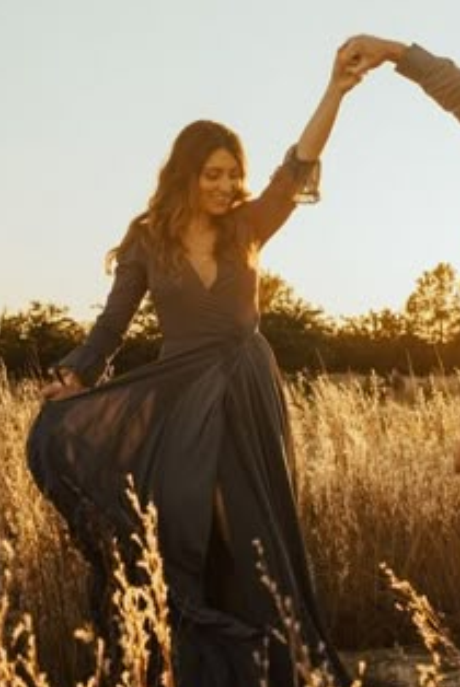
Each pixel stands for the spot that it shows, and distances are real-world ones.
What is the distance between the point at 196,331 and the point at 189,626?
104 cm

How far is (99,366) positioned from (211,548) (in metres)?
0.79

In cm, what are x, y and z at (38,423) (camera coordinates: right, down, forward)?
(-67, 28, 438)

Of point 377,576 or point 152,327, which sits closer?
point 377,576

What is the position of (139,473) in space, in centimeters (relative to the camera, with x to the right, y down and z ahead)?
(-32, 45, 435)

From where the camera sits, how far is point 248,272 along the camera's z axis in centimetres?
459

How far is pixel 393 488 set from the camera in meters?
6.66

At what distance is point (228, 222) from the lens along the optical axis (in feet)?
15.0

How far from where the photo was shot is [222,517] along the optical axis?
4.38 metres

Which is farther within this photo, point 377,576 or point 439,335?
point 439,335

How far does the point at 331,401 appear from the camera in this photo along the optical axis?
352 inches

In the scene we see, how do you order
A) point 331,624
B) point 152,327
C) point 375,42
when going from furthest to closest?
point 152,327, point 331,624, point 375,42

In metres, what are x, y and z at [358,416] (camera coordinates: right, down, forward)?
(0.90, 0.51, 8.54)

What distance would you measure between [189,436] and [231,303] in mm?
525

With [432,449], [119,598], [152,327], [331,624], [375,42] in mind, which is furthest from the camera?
[152,327]

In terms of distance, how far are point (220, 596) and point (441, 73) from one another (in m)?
1.99

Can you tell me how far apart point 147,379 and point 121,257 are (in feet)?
1.71

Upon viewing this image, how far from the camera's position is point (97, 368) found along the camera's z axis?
460cm

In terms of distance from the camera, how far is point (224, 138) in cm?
452

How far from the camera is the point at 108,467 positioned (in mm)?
4342

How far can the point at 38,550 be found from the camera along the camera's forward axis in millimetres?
5167

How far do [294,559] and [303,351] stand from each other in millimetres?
13325

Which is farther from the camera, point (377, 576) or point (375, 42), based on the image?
point (377, 576)
